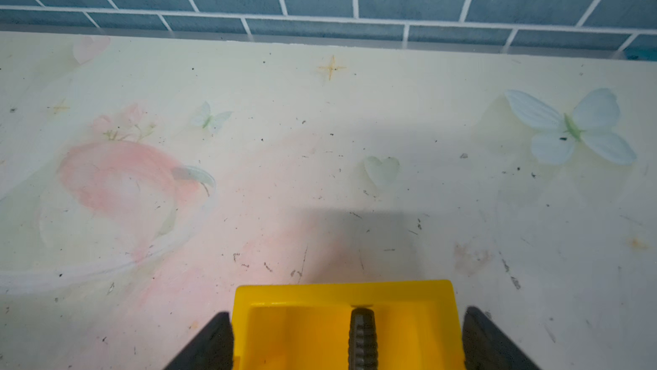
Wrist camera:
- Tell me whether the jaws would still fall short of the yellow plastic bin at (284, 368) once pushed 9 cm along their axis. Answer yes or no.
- No
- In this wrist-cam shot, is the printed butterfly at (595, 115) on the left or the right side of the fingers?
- Right
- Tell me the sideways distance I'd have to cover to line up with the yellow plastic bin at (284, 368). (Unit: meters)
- Left 0.037 m
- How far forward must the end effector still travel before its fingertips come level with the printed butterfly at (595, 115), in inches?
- 7.9 in
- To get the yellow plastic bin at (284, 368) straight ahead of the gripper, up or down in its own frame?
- Down
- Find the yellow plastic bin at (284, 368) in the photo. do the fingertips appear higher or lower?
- Higher
